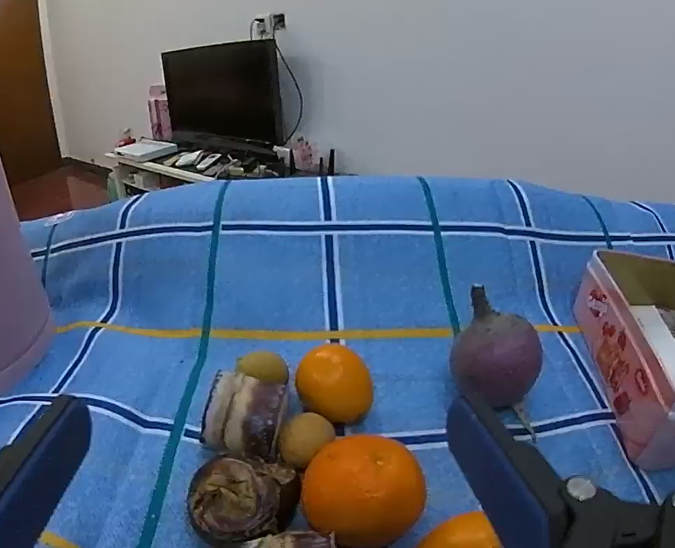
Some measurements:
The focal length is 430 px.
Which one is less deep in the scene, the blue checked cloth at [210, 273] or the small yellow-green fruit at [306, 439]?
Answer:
The small yellow-green fruit is the nearer one.
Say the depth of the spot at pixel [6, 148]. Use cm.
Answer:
I'd say 307.2 cm.
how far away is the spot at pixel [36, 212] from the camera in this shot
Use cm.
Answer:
Looks like 266.1 cm.
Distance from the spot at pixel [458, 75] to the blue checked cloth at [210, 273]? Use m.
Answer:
Roughly 1.261 m in a straight line.
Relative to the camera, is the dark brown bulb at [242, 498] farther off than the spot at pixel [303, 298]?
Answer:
no
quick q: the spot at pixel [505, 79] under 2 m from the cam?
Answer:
yes
